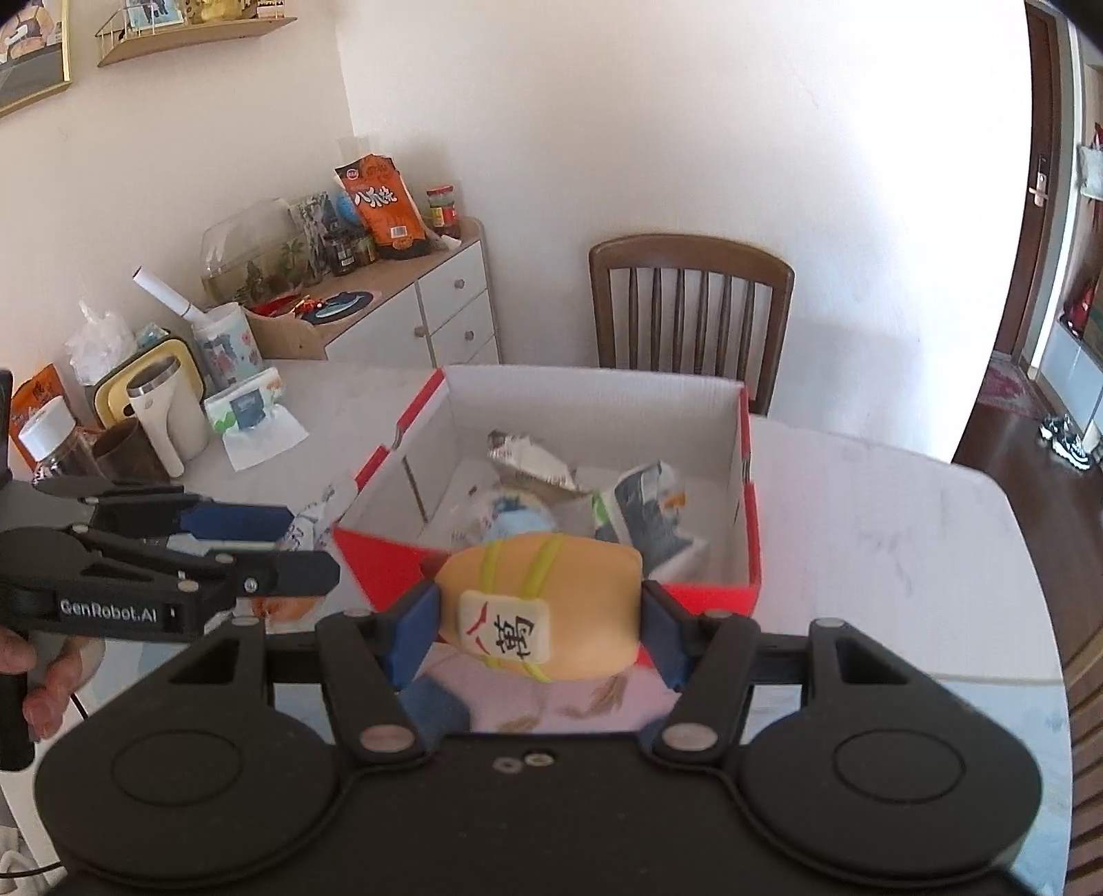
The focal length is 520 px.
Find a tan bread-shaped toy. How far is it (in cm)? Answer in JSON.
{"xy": [549, 608], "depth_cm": 12.9}
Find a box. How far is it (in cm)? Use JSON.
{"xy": [606, 421], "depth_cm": 46.3}
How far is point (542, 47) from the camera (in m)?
0.82
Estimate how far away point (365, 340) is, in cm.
86.5
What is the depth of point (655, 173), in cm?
94.6
